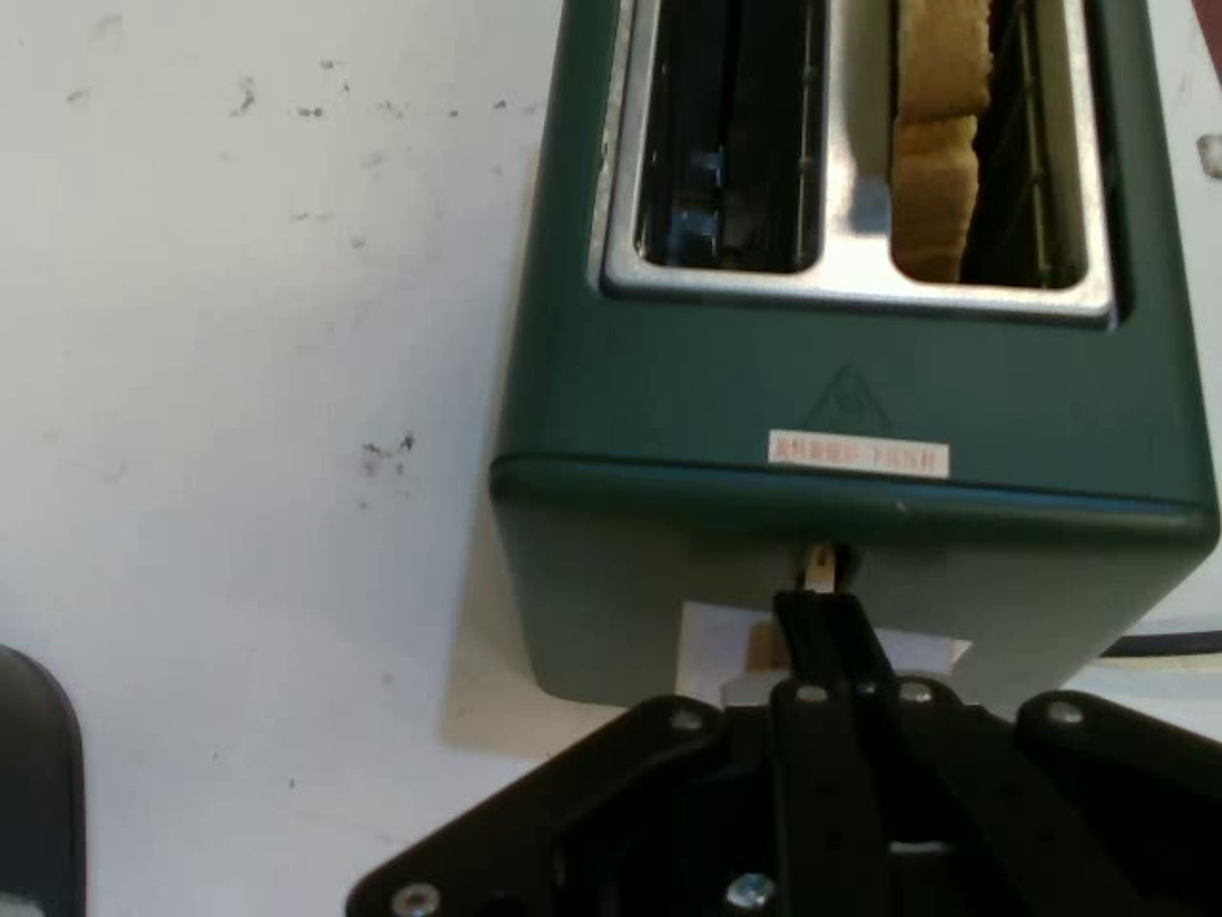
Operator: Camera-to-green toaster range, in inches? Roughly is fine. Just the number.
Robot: 8
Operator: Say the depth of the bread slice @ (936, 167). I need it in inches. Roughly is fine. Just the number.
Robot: 8
